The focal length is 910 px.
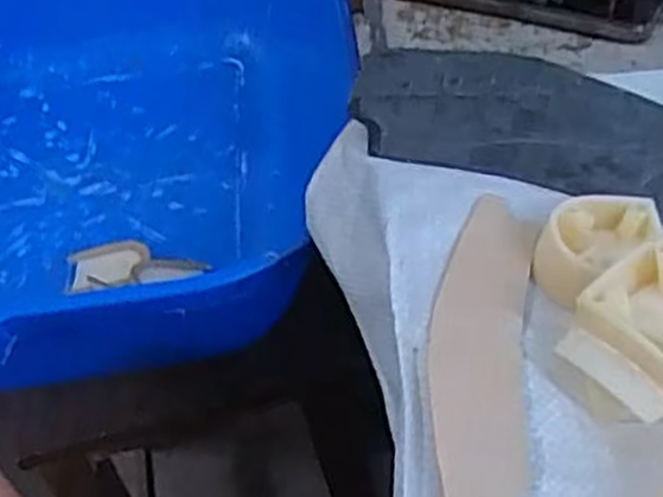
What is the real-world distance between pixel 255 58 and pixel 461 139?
1.770 ft

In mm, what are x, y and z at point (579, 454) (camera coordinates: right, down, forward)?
(84, 70, 304)

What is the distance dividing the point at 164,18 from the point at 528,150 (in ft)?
2.093

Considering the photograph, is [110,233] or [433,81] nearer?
[433,81]

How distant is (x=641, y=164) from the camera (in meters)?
0.393

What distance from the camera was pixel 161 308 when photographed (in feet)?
1.680

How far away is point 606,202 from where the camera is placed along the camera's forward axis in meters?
0.365

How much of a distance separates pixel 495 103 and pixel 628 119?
2.40 inches

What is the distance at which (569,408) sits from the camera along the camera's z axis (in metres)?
0.315

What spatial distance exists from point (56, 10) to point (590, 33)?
26.08 inches

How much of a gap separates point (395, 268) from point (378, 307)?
0.031 meters

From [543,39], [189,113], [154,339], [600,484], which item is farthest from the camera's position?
[189,113]

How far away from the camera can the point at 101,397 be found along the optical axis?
667mm

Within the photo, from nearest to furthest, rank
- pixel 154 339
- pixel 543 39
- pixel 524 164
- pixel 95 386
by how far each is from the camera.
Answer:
pixel 524 164, pixel 543 39, pixel 154 339, pixel 95 386

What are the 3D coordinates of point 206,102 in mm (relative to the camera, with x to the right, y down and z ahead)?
(-125, -147, 920)

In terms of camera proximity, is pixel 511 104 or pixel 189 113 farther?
pixel 189 113

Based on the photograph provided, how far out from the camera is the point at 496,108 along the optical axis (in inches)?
16.46

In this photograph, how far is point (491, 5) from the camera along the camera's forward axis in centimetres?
50.0

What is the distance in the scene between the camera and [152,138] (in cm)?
88.3

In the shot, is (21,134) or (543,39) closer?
(543,39)

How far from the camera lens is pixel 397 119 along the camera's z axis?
0.428 meters

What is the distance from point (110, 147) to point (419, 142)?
0.520 metres

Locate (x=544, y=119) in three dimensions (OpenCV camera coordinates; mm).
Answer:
(98, -59, 413)
